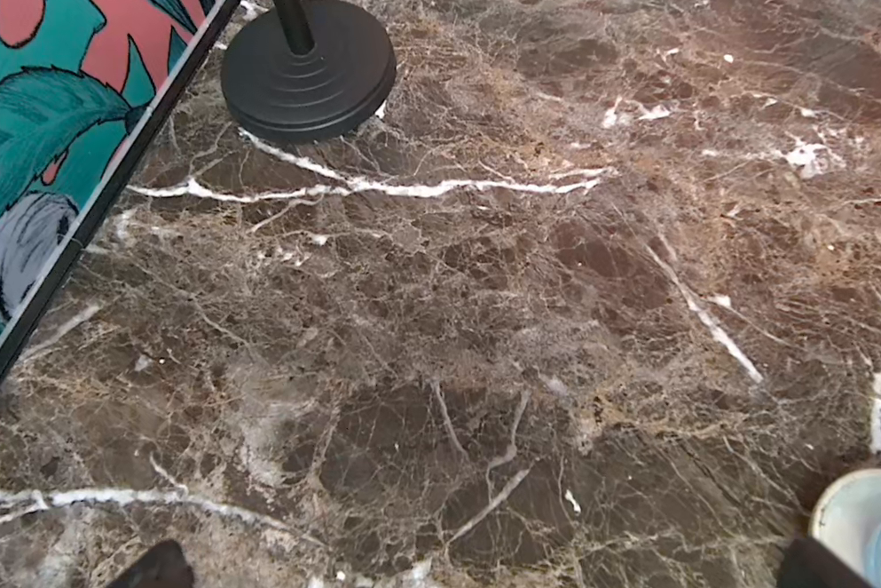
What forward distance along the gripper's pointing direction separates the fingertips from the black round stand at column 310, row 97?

Roughly 304 millimetres.

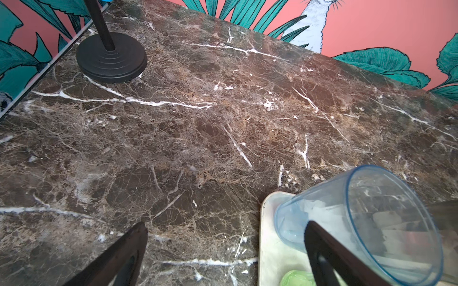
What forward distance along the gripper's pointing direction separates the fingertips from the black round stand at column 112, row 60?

Roughly 254 millimetres.

